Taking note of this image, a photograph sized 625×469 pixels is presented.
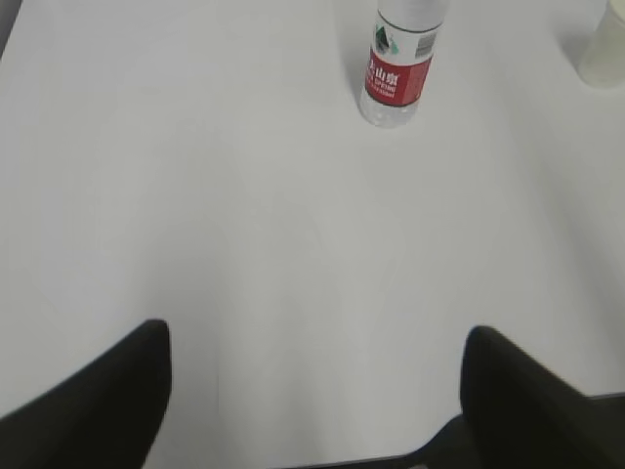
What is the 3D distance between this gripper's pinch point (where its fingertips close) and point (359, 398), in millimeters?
265

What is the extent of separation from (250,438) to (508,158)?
0.364m

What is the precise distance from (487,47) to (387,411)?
46.0 cm

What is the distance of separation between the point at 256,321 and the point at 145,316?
9.0 cm

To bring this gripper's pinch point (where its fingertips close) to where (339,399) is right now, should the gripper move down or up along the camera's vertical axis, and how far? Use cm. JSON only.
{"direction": "down", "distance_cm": 10.0}

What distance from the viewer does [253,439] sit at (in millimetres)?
346

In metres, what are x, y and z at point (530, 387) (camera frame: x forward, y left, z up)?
(0.090, -0.040, -0.031)

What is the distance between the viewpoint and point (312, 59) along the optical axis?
58.3 centimetres

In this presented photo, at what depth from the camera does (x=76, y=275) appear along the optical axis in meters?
0.415

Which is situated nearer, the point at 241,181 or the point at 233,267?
the point at 233,267

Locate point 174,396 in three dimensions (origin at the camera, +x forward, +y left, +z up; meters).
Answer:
(0.361, 0.103, -0.133)

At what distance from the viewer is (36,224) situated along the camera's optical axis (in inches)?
17.40

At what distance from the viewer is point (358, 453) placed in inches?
13.46

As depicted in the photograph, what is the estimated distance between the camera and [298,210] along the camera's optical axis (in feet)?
1.504

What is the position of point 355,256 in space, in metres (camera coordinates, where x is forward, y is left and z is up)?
(0.432, -0.039, -0.034)

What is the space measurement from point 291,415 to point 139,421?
27.6 cm

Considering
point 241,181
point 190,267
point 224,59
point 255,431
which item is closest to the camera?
point 255,431

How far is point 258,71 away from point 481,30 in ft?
0.962

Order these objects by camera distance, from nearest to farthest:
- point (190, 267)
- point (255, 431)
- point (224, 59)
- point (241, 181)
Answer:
point (255, 431) < point (190, 267) < point (241, 181) < point (224, 59)

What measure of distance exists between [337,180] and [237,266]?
5.27 inches

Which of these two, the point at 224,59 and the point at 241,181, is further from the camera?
the point at 224,59

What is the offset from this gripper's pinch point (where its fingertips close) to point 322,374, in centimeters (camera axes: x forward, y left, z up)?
(25.3, -0.5, -8.5)

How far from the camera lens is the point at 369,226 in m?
0.450

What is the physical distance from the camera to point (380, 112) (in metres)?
0.508

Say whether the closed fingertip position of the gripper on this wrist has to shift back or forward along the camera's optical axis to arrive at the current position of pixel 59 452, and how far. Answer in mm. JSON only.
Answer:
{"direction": "back", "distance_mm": 51}

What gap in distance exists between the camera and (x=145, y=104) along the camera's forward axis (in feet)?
1.749
